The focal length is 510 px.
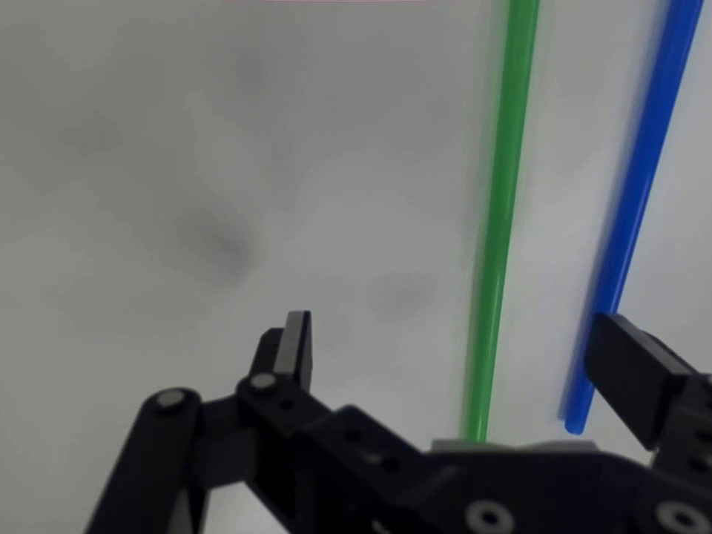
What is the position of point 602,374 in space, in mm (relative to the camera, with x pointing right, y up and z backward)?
(74, -32, -153)

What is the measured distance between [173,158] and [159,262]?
0.120ft

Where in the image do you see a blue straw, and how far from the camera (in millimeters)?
[637, 178], 171 millimeters

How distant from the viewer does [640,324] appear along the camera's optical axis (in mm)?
204

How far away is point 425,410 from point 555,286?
7.3 cm

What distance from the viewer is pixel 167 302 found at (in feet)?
0.58

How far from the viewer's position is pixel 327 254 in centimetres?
17.3

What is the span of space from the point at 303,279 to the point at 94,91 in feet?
0.28

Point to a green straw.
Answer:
[502, 186]

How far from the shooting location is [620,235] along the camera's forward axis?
182 millimetres

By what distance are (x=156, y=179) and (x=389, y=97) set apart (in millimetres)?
75

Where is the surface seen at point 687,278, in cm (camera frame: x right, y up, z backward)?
(12.7, -0.4, -19.6)

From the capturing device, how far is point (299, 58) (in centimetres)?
14.3

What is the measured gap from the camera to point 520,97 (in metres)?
0.15

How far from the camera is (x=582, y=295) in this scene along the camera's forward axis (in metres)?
0.19

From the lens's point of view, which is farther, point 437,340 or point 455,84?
point 437,340

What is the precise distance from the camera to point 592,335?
0.16 m

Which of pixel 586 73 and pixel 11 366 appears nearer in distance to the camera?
pixel 586 73
